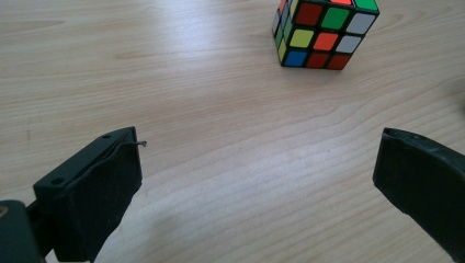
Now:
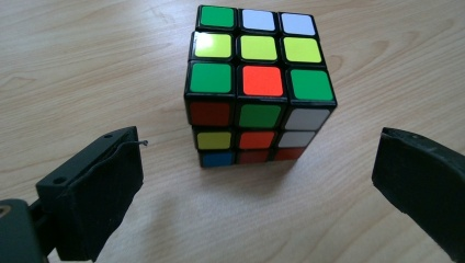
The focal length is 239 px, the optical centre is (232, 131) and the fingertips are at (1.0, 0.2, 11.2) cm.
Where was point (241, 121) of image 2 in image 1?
[323, 22]
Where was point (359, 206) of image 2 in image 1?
[381, 98]
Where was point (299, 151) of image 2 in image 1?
[346, 59]
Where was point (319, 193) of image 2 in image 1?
[356, 88]
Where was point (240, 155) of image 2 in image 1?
[310, 55]
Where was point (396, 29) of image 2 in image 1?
[408, 8]
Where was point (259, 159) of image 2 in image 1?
[319, 63]
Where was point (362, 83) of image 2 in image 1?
[382, 37]
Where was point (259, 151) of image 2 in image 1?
[322, 54]
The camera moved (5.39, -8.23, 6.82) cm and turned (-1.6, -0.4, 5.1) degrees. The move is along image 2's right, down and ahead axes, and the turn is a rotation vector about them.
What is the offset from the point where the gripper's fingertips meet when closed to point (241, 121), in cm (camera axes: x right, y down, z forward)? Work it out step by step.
Same point in image 1: (323, 22)
Lens distortion: small
Corrected for the turn = (323, 22) rotated by (1.6, 0.4, -5.1) degrees = (316, 6)
Parallax in y = 6 - 121 = -115 px
Pixels from centre = 6 - 131 = -125 px
Depth = (focal length · move down - pixels from centre · move ahead) / parallax = (239 · (-8.23) - (-125) · 6.82) / (-115) = (-1966.97 - (-852.5)) / (-115) = -1114.47 / (-115) = 9.7 cm
Right of the camera = (x - centre x) · depth / focal length = (241 - 232) · 9.7 / 239 = 0.4 cm
Down from the camera = (y - centre y) · depth / focal length = (121 - 131) · 9.7 / 239 = -0.4 cm
From the fingertips = (right, down, depth) - fingertips = (0.4, -0.4, 9.7) - (1.0, 0.2, 11.2) = (-0.6, -0.6, -1.5) cm
Between the fingers? yes
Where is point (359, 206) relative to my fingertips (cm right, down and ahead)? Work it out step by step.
Same point in image 1: (381, 98)
Lens distortion: small
Corrected for the turn = (381, 98) rotated by (1.6, 0.4, -5.1) degrees = (380, 78)
Parallax in y = 78 - 206 = -128 px
Pixels from centre = 78 - 131 = -53 px
Depth = (focal length · move down - pixels from centre · move ahead) / parallax = (239 · (-8.23) - (-53) · 6.82) / (-128) = (-1966.97 - (-361.46)) / (-128) = -1605.51 / (-128) = 12.5 cm
Right of the camera = (x - centre x) · depth / focal length = (359 - 232) · 12.5 / 239 = 6.6 cm
Down from the camera = (y - centre y) · depth / focal length = (206 - 131) · 12.5 / 239 = 3.9 cm
From the fingertips = (right, down, depth) - fingertips = (6.6, 3.9, 12.5) - (1.0, 0.2, 11.2) = (5.6, 3.7, 1.3) cm
Between the fingers? no
